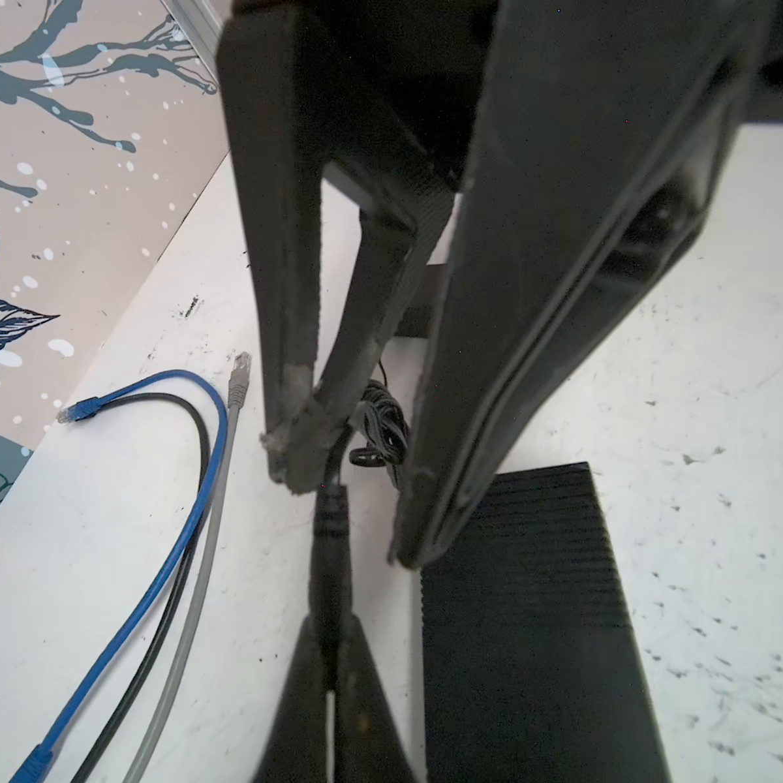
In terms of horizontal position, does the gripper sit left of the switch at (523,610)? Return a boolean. True
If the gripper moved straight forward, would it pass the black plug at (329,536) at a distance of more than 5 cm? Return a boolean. False
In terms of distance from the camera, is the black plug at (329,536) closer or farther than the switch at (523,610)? Closer
